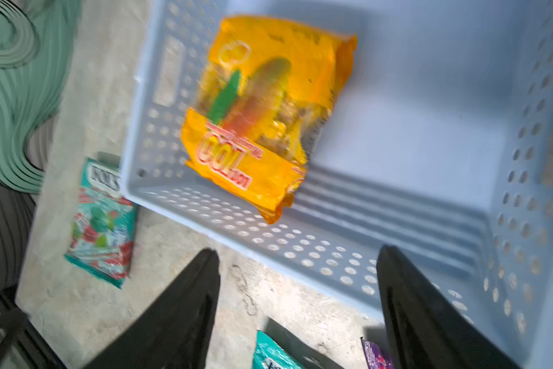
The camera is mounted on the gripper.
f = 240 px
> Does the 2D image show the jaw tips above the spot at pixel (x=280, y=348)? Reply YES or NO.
YES
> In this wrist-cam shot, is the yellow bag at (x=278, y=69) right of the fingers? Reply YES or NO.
NO
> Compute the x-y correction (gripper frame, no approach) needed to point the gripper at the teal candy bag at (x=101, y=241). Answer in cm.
Left by 28.0 cm, down by 16.7 cm
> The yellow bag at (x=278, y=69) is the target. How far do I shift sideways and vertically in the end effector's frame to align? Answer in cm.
Left by 1.5 cm, up by 6.1 cm
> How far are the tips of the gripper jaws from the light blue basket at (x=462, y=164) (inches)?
6.9 in
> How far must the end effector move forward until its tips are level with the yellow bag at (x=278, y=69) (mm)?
144 mm
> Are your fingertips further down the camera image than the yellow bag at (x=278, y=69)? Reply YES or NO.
YES
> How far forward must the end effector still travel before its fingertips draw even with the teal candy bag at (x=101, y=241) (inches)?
7.5 in
